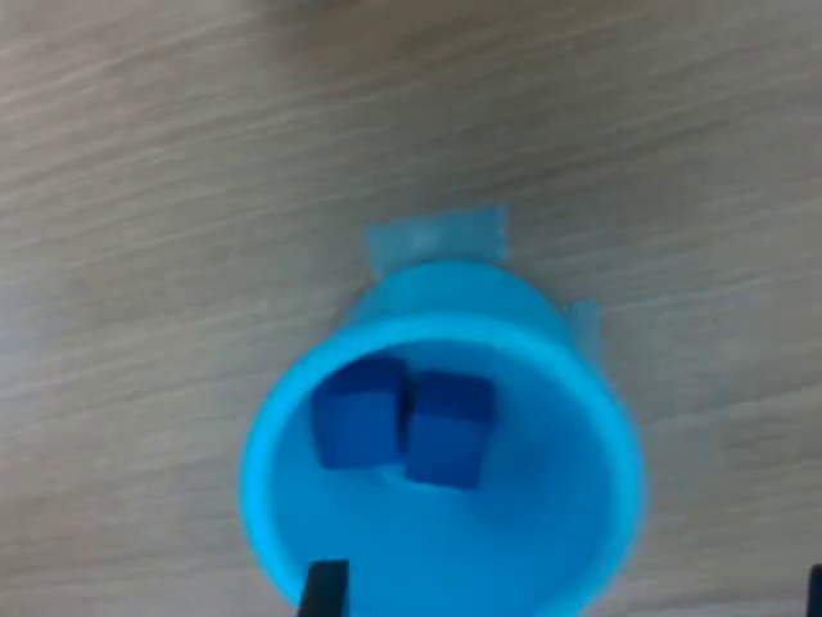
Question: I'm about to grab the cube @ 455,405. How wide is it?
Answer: Just about 24 mm.

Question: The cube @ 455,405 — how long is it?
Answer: It's 35 mm long.

